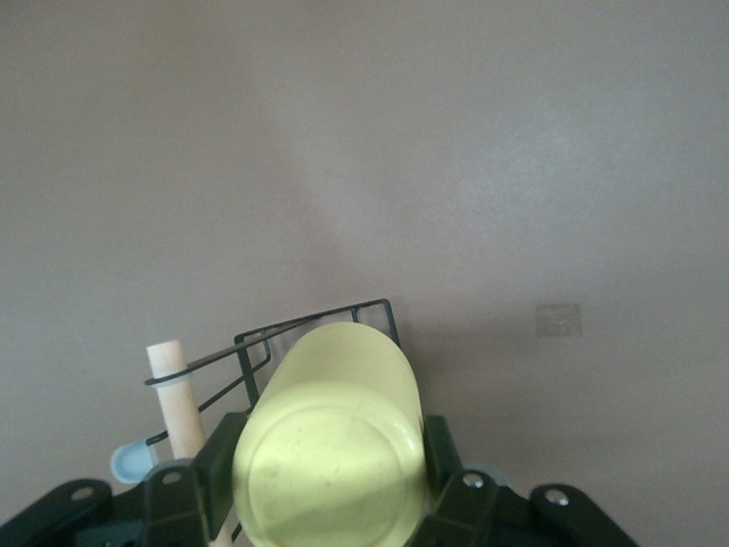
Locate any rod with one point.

(x=174, y=393)

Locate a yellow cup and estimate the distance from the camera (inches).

(x=332, y=446), 4.9 in

